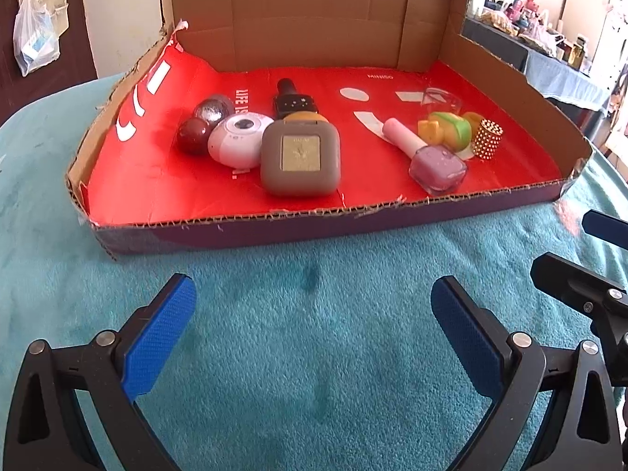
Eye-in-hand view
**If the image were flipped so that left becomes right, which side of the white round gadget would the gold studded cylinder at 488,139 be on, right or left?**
Left

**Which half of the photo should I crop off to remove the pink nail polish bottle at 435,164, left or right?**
Right

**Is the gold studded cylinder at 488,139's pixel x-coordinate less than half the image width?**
No

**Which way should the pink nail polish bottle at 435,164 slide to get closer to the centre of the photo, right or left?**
Left

